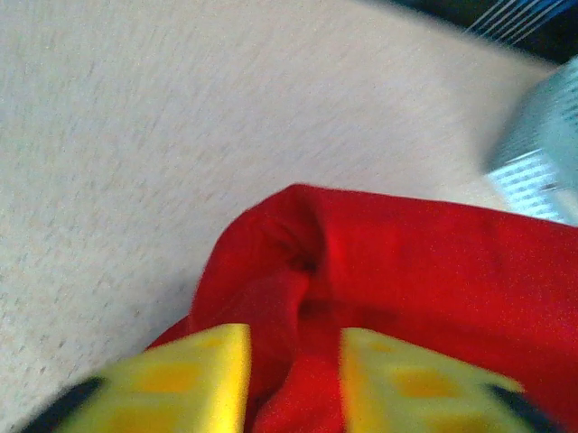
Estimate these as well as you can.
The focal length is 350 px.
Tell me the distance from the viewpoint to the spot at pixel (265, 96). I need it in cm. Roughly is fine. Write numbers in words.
Thirty-nine centimetres.
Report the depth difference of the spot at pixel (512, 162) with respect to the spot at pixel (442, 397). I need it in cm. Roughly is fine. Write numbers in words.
Forty centimetres.
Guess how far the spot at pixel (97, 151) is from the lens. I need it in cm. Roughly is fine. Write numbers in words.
Thirty centimetres.
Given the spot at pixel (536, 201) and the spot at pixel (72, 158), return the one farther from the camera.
The spot at pixel (536, 201).
